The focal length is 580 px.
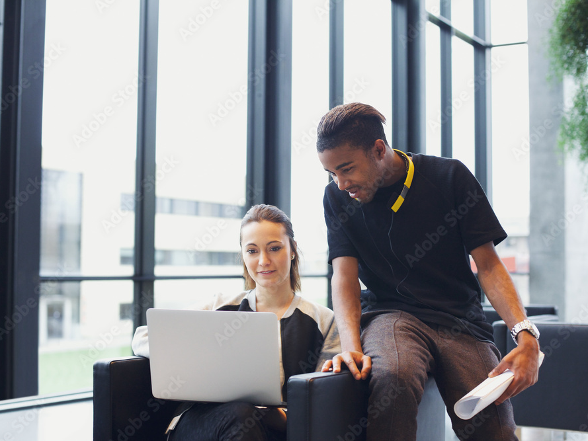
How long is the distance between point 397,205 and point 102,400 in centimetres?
103

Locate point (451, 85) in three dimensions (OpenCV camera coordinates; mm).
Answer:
(1949, -1671, 7257)

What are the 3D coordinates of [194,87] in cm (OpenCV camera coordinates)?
(-75, -100, 440)

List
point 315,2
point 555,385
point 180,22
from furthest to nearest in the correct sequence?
point 315,2 → point 180,22 → point 555,385

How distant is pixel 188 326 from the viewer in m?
1.55

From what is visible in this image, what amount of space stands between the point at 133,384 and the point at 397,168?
1024mm

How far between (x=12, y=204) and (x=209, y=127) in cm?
167

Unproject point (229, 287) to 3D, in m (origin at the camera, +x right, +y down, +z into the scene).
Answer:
(-0.50, 0.52, 4.53)

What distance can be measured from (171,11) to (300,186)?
5.79ft

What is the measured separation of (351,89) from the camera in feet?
18.9

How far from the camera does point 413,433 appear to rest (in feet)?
4.74

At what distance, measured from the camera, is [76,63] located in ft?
12.3

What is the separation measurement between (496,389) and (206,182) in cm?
339

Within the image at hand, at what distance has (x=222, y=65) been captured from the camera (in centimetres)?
459

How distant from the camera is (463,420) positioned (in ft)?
5.19

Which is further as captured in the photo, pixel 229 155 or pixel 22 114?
pixel 229 155

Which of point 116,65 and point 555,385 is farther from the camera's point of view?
point 116,65

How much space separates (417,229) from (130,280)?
261 cm

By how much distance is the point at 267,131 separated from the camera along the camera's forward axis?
4.81 metres

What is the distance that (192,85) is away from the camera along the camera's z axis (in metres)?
4.39

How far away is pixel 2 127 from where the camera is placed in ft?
10.6

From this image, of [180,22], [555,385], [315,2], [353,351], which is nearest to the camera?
[353,351]
